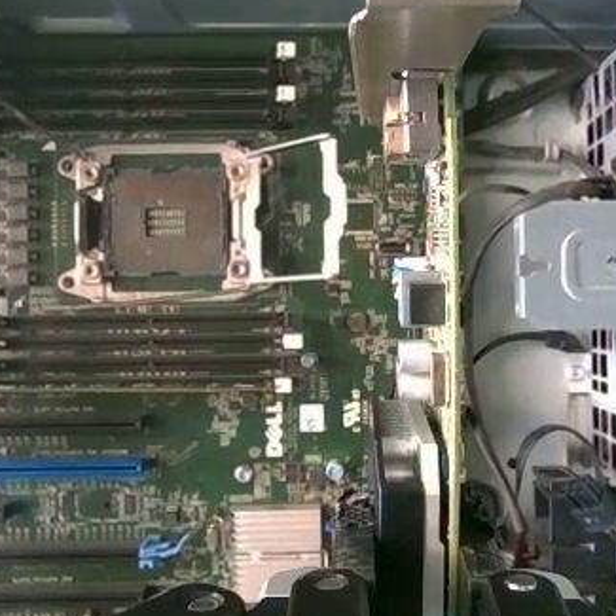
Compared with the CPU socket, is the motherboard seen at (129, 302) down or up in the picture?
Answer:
down
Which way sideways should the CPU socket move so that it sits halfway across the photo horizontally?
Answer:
right
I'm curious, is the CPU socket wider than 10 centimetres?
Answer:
no
